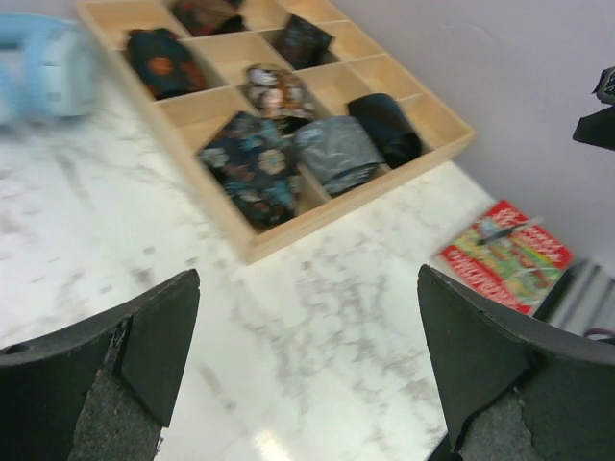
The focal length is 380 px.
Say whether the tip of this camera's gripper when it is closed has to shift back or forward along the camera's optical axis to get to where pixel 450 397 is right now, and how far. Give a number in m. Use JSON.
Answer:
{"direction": "back", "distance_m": 0.034}

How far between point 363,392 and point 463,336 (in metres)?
0.30

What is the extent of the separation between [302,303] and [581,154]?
47.4cm

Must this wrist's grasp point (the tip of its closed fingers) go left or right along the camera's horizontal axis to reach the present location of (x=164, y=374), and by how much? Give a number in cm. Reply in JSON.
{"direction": "left", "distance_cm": 4.3}

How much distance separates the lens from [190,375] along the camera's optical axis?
34.2cm

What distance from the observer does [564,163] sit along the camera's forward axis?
572 millimetres

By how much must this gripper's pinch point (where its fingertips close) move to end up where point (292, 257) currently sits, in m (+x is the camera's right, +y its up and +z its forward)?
(-0.022, -0.012, 0.294)

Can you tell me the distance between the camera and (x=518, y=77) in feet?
1.86

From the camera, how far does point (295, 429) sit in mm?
342

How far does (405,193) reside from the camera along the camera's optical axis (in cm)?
56.3

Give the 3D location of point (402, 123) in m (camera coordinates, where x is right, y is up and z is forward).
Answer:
(0.117, 0.143, 0.493)

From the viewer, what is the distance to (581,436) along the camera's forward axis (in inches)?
2.46

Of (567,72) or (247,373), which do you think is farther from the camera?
(567,72)

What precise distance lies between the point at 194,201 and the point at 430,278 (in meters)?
0.36

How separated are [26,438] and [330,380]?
339 millimetres

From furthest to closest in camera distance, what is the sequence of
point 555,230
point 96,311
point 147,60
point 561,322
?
point 555,230, point 561,322, point 147,60, point 96,311

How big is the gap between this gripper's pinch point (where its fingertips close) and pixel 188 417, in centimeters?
24.8

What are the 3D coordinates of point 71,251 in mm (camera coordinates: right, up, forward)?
(-240, -19, 372)

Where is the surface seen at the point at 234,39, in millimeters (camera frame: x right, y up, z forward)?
(-120, 296, 576)

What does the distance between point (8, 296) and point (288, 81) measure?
0.38 meters

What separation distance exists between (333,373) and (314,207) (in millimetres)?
192

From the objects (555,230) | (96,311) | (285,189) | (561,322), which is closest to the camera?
(96,311)

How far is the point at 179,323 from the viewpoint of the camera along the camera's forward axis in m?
0.13

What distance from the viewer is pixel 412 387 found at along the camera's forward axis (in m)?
0.40

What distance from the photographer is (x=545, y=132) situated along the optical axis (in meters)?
0.57

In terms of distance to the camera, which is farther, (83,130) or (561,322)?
(561,322)
